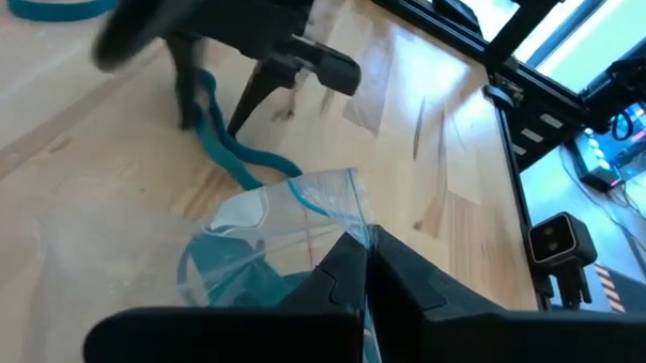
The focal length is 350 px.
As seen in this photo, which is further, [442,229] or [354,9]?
[354,9]

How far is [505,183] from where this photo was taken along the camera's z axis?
422mm

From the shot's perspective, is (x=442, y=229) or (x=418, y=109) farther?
(x=418, y=109)

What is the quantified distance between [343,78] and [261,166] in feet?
0.313

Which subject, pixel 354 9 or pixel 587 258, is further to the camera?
pixel 354 9

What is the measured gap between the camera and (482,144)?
0.458 m

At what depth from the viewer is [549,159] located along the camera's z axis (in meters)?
2.031

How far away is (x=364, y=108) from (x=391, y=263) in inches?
13.26

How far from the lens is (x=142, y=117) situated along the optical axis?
0.870 feet

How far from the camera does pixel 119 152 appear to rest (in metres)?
0.240

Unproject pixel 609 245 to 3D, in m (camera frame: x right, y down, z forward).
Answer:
(1.417, 0.315, 1.689)

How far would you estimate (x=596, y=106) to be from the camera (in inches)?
25.27

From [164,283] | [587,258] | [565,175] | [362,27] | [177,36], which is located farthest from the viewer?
[565,175]

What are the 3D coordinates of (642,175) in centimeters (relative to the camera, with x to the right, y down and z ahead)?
(198.7, -3.7, 212.5)

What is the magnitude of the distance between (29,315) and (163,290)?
60 millimetres

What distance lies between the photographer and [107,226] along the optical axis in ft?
0.678

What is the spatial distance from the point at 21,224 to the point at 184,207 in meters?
0.085

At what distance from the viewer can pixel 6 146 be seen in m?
0.211

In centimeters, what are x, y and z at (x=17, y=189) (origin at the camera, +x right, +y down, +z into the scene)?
(-17.7, 0.5, 19.9)

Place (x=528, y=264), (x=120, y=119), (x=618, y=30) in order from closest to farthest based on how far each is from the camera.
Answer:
(x=120, y=119), (x=528, y=264), (x=618, y=30)

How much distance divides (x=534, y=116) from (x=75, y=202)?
0.735 m

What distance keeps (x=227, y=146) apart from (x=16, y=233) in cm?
14.1

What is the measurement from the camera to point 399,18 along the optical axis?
618mm
